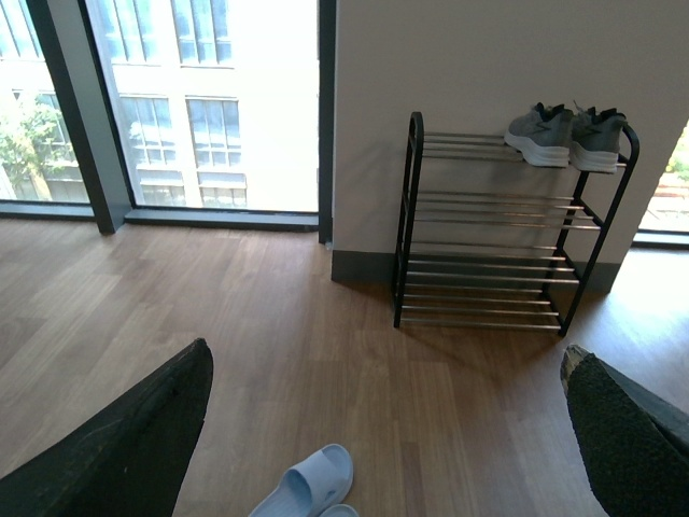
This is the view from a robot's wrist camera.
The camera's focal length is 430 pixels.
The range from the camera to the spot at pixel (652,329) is 1115 millimetres.
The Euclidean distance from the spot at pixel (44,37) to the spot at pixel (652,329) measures 1956 millimetres.
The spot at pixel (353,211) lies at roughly 1220 millimetres from the camera.
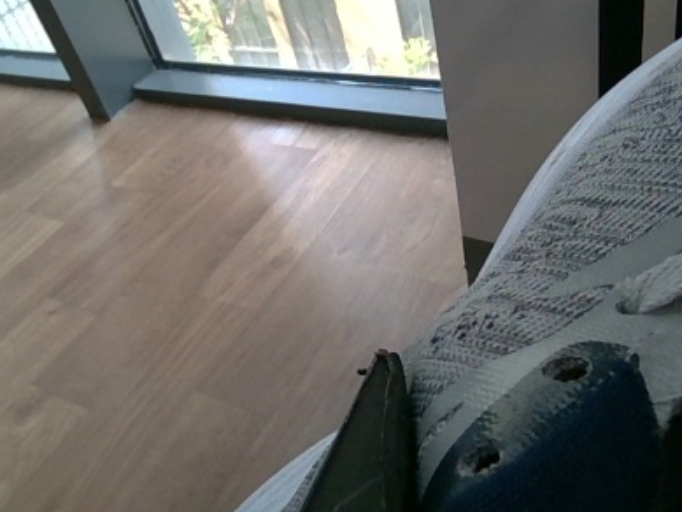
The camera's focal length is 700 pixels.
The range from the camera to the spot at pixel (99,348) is 1215 millimetres.
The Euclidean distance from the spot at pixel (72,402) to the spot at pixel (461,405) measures 1159 millimetres.
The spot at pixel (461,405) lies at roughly 81 millimetres from the camera.
